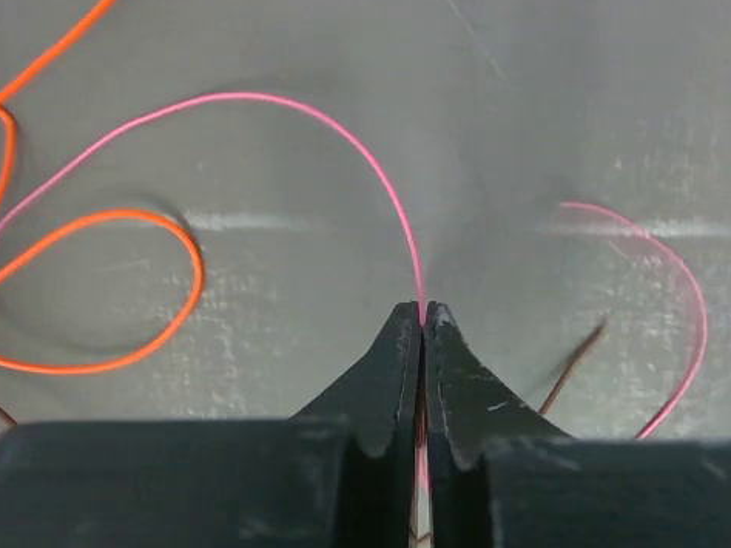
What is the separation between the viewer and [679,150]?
14.6 centimetres

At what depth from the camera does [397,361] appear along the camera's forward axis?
4.08 inches

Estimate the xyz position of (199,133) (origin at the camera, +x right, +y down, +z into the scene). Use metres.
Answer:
(-0.043, -0.036, 0.158)

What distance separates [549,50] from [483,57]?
0.054 ft

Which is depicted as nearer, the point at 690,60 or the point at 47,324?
the point at 690,60

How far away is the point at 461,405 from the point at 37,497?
0.059m

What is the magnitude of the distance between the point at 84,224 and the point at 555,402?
140 mm

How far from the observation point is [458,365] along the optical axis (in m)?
0.101

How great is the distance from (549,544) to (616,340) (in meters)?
0.146

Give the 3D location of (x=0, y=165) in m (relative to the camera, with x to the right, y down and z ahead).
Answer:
(-0.096, -0.029, 0.166)

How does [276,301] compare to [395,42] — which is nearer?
[395,42]

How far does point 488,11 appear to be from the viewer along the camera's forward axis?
5.55 inches

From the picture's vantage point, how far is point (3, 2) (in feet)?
0.503

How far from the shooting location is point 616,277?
157 millimetres

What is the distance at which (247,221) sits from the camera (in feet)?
0.537

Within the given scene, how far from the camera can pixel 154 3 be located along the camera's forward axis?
149 millimetres

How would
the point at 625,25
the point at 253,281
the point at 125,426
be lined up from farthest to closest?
the point at 253,281, the point at 625,25, the point at 125,426

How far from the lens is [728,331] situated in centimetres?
15.9

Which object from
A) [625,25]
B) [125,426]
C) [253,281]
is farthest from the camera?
[253,281]

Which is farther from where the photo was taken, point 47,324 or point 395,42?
point 47,324

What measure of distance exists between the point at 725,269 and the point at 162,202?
5.99 inches

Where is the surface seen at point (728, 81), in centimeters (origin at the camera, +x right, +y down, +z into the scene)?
(9.0, -4.8, 13.9)

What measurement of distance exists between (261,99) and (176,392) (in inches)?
3.47
